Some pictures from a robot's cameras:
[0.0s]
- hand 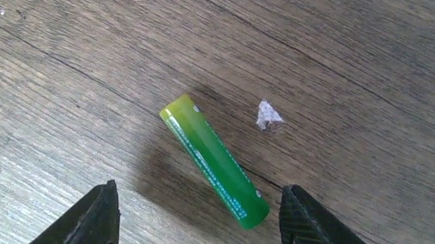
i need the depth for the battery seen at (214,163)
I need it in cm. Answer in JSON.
{"answer_cm": 9.5}

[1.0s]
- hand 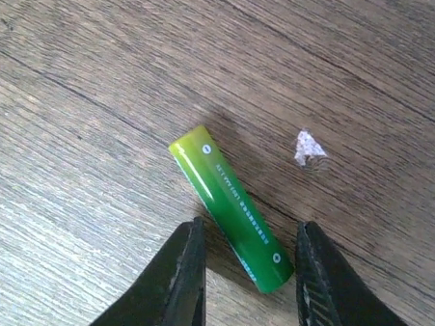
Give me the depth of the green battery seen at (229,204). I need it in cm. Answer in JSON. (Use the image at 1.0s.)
{"answer_cm": 8.9}

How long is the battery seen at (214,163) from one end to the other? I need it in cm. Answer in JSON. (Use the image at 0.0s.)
{"answer_cm": 4.3}

